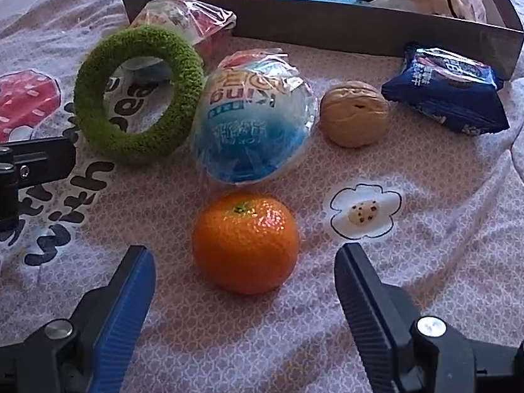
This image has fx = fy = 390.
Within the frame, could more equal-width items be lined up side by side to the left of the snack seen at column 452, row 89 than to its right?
Yes.
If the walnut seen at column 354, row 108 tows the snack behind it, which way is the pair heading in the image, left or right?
Left.
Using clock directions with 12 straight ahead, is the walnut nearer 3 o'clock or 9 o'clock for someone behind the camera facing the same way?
3 o'clock.
